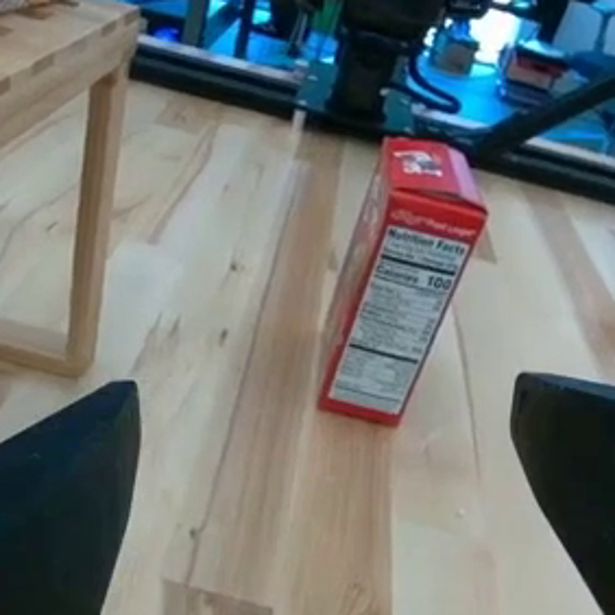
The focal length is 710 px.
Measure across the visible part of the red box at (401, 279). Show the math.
Real span ≈ 14.0 cm
Endpoints: (357, 415), (446, 146)
Span in pixels = √((446 - 357)² + (415 - 146)²) = 283 px
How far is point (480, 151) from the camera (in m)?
0.765
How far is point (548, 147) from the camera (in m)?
0.807
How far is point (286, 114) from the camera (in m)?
0.761
